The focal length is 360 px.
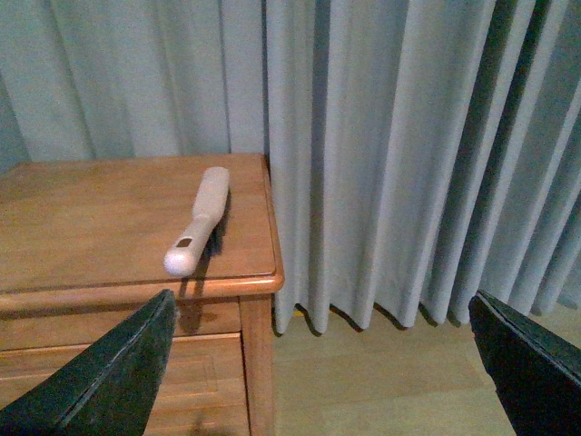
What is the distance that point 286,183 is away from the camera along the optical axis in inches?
30.81

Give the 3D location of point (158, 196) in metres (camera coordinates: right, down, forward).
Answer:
(-0.209, -0.041, 0.573)

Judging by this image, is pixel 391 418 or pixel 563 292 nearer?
pixel 391 418

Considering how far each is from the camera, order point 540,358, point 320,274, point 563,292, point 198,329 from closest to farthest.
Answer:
1. point 540,358
2. point 198,329
3. point 320,274
4. point 563,292

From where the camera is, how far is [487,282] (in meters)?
1.085

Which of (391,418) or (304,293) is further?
(304,293)

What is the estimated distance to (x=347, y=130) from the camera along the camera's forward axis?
77.0 centimetres

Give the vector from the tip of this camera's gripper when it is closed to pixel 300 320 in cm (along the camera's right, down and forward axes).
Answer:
(2.5, 26.8, 97.6)

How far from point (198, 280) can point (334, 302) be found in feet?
2.271

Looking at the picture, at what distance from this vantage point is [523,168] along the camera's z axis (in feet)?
2.850

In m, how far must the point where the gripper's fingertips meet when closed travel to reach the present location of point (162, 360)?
0.043

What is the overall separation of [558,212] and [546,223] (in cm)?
4.7

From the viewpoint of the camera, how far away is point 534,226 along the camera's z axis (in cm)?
94.0

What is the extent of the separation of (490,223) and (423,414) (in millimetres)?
488

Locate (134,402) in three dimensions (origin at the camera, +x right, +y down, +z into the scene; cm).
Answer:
(-3.5, 4.0, 8.0)

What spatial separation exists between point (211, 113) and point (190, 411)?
531 mm

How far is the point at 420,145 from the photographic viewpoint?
0.810 meters

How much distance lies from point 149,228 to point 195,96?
32.9cm

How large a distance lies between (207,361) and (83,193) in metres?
0.348

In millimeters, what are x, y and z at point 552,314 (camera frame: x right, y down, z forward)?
(826, 291, 1126)

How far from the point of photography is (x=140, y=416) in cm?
8.3

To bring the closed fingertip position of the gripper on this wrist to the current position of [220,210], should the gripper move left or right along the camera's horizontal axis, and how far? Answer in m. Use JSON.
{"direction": "left", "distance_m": 0.091}

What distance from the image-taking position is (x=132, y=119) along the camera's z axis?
69.0 centimetres

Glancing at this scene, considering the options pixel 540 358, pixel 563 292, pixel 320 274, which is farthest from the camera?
pixel 563 292

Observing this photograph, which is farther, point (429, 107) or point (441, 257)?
point (441, 257)

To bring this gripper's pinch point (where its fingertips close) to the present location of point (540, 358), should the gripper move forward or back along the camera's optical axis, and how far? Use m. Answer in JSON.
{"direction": "back", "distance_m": 0.026}

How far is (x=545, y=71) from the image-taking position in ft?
2.409
